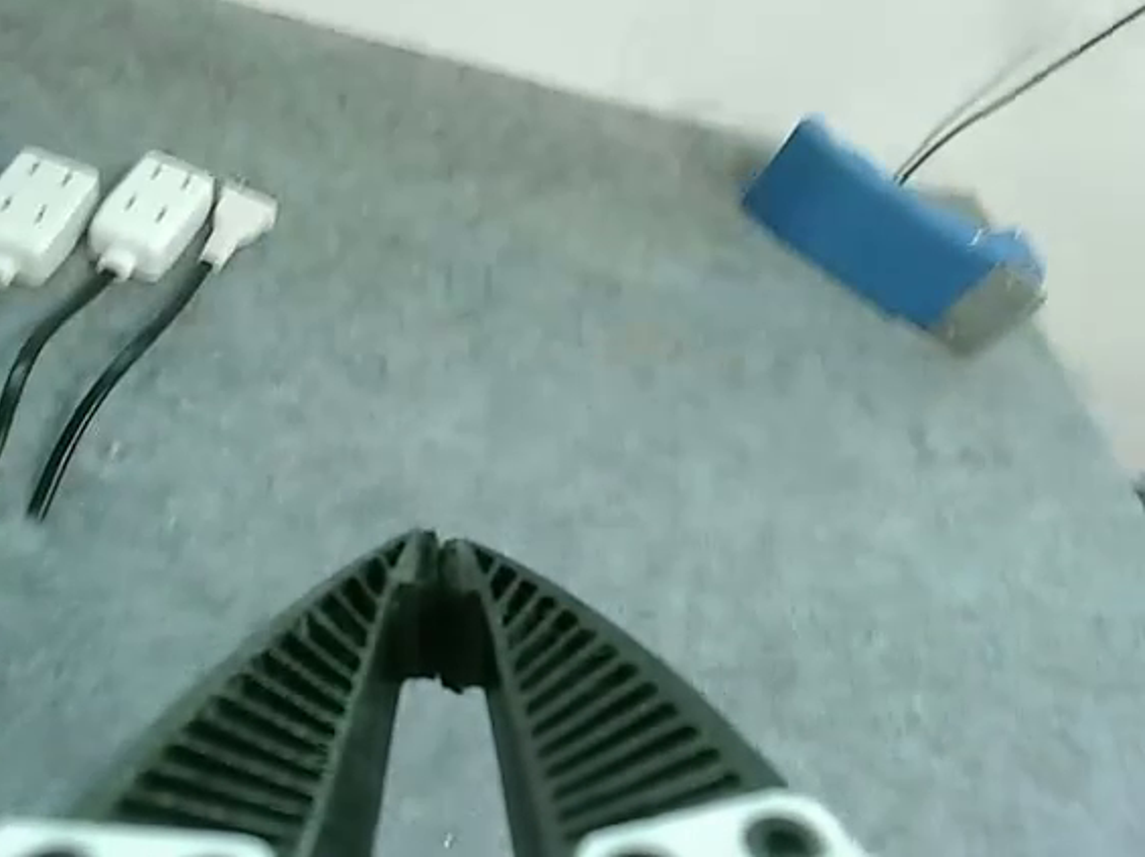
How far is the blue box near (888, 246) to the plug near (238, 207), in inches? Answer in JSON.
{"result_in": 12.9}

